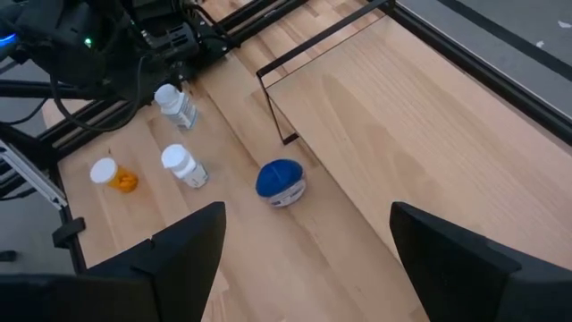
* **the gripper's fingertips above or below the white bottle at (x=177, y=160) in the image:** below
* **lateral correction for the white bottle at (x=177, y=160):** left
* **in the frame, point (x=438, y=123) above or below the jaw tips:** above
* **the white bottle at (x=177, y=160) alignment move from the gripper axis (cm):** left 17.1, down 9.4
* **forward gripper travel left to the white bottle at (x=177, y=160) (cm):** 31.3
